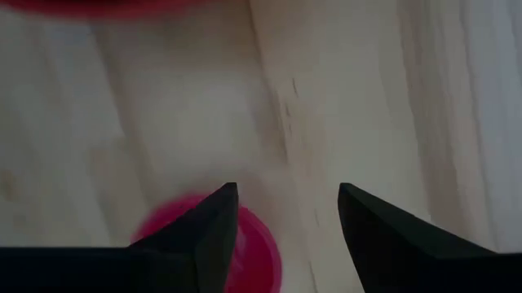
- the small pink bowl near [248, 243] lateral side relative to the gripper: left
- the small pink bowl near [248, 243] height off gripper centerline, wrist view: 11 cm down
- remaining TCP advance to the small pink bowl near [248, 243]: 10 cm
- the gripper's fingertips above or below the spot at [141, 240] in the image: above
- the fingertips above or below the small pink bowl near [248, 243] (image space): above
